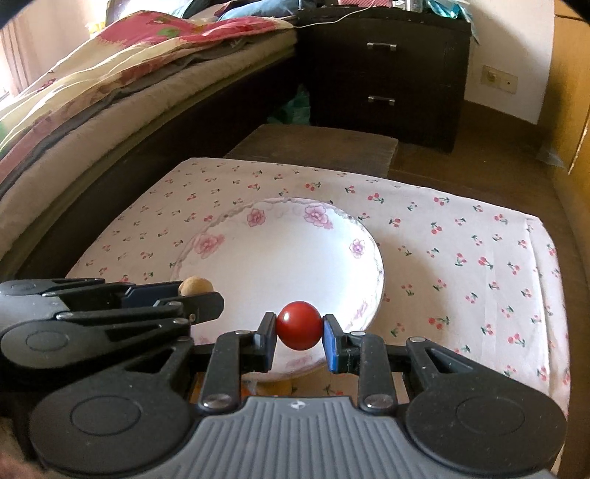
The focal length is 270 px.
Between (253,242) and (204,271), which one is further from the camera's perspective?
(253,242)

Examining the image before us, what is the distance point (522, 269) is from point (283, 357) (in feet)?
0.847

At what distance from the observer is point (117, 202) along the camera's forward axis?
372 mm

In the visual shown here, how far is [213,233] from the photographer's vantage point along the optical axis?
0.887ft

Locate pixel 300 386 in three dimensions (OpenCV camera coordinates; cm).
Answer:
(0.2, 9.9, 19.2)

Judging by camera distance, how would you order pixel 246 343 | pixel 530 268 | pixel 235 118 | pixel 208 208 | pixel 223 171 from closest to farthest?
pixel 246 343 < pixel 530 268 < pixel 208 208 < pixel 223 171 < pixel 235 118

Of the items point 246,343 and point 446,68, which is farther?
point 446,68

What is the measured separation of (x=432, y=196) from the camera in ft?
0.990

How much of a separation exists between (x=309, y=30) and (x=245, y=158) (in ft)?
2.129

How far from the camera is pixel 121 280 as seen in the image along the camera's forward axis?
10.81 inches

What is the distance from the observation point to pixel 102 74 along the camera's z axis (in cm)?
31.4

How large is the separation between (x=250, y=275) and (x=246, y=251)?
2.8cm

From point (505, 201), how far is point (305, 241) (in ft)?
2.594

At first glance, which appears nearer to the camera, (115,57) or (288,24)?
(115,57)

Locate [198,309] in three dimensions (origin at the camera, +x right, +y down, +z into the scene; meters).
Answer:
(-0.061, 0.033, 0.157)

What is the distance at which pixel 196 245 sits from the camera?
25.8 cm

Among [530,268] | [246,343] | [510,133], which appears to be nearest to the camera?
[246,343]

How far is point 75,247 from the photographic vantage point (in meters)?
0.311

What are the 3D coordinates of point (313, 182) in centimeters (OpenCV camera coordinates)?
(1.9, -9.4, 34.4)

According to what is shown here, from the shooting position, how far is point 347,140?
0.437 meters

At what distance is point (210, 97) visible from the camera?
20.16 inches

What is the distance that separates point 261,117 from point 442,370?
77.3 centimetres

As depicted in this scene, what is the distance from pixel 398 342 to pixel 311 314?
108 millimetres
